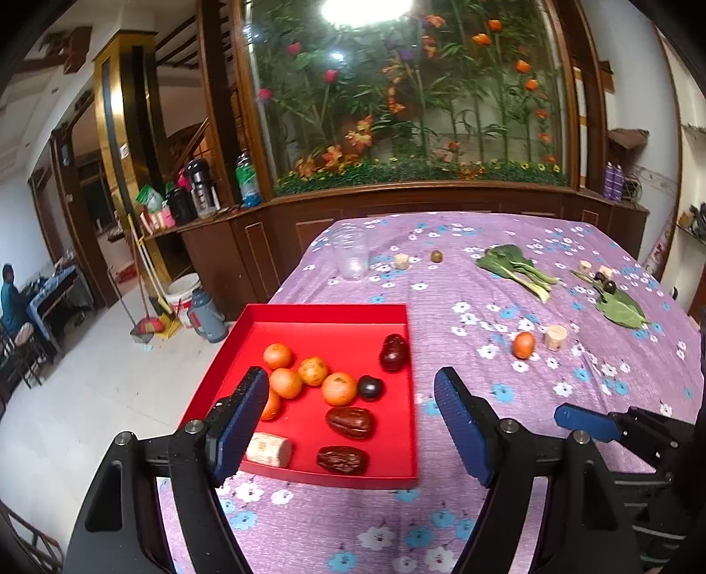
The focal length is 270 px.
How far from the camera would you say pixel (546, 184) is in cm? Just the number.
112.4
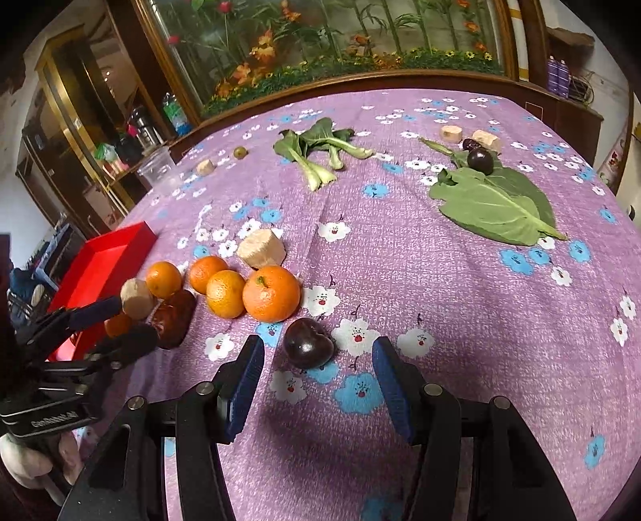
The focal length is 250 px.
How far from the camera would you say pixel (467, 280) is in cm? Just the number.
13.6
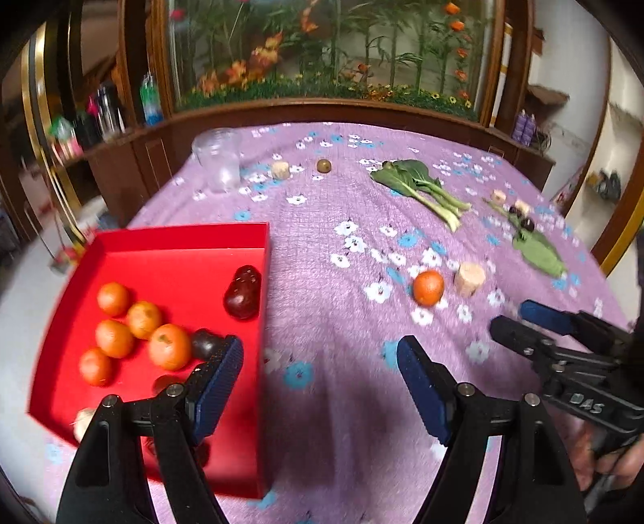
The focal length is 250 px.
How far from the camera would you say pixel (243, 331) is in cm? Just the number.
19.3
